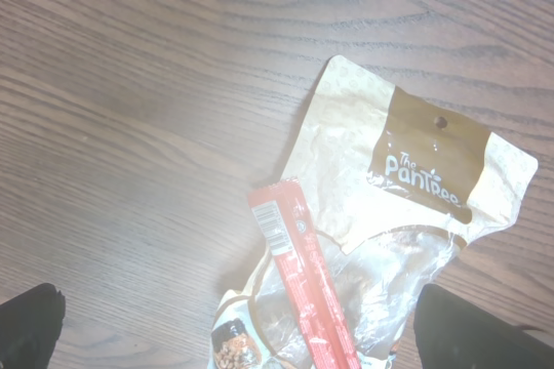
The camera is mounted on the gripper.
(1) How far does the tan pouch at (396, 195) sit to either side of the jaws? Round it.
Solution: 4 in right, roughly.
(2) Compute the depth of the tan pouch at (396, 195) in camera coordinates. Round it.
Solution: About 8 in.
